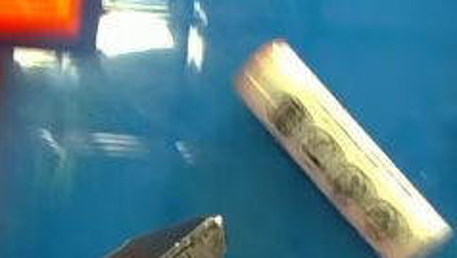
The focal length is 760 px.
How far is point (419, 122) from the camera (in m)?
0.158
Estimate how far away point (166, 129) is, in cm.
15.6
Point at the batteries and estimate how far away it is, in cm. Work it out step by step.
Position in the image: (346, 181)
Edges: (252, 59), (428, 257)
Apparent span = √((428 − 252)² + (257 − 59)²) = 265 px
Physical span ≈ 5.1 cm
Depth = focal length × physical span ÷ apparent span = 760 × 5.1 ÷ 265 = 14.6 cm
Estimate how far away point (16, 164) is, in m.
0.152
